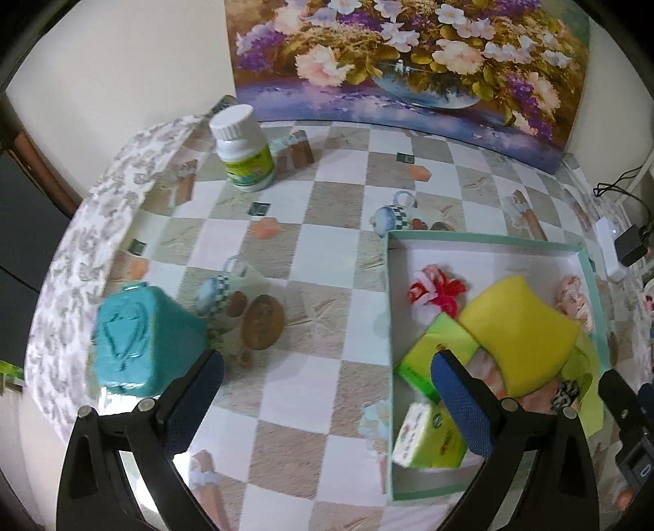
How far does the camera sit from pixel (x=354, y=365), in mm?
about 206 mm

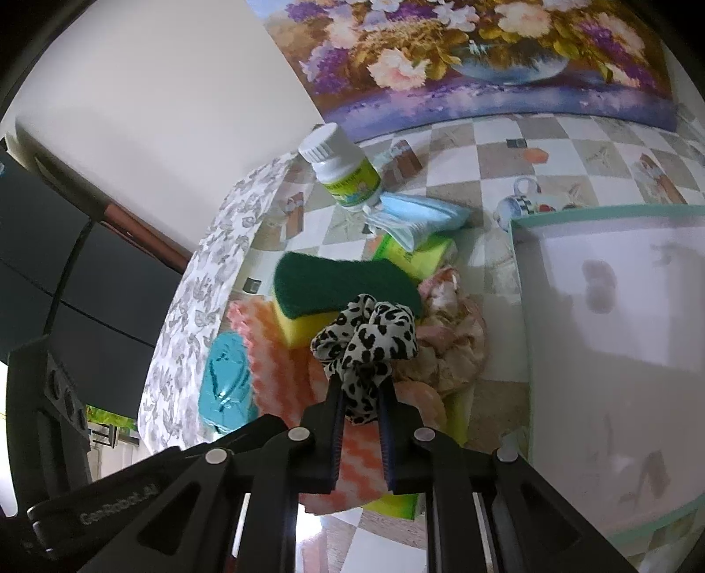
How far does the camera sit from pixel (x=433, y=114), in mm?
about 308 mm

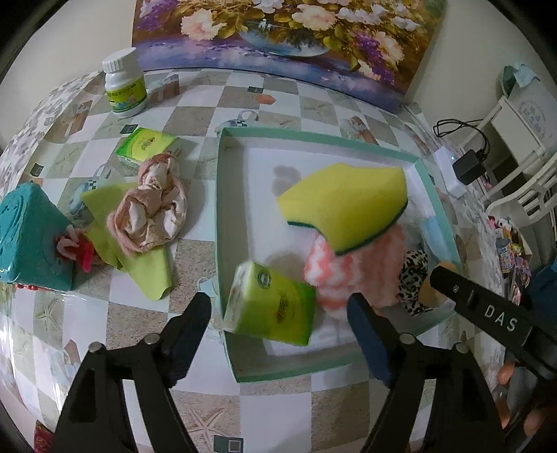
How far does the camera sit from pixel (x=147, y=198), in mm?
about 145 mm

